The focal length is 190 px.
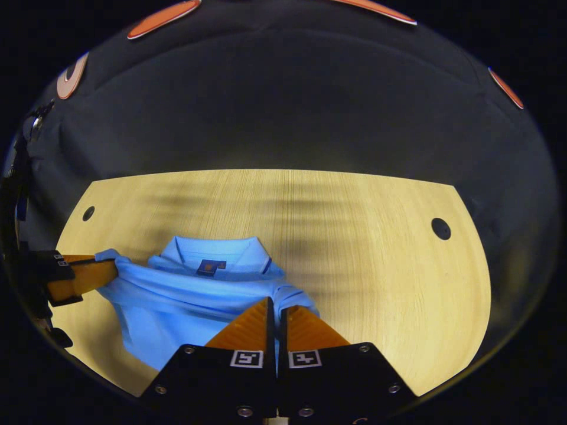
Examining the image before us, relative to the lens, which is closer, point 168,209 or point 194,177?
point 168,209

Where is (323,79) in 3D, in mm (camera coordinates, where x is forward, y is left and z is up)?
(198, -58, 209)

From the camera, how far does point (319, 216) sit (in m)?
0.323

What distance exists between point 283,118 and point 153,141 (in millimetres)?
257

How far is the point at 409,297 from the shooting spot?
0.215 m

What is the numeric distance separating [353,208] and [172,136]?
372 millimetres

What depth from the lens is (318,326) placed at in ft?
0.318

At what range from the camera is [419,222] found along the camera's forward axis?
30.8cm

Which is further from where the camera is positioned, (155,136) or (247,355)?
(155,136)

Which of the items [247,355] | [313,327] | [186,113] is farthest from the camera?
[186,113]

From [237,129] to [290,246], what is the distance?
9.29 inches

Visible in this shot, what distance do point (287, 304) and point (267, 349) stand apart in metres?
0.057

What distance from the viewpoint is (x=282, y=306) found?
128mm

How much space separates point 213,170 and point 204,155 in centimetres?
7.6

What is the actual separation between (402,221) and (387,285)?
149 mm

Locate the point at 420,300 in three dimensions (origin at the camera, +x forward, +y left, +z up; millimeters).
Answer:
(208, -219, -153)

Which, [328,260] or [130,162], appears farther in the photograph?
[130,162]

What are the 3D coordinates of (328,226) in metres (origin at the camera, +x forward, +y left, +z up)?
(0.308, -0.075, -0.027)

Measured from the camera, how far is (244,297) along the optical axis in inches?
6.66

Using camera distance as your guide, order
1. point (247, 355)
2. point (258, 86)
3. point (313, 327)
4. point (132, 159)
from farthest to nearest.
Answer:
point (132, 159) > point (258, 86) > point (313, 327) > point (247, 355)

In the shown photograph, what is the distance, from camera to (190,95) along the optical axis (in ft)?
0.701

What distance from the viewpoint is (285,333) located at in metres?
0.091

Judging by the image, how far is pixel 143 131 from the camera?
25.8 cm
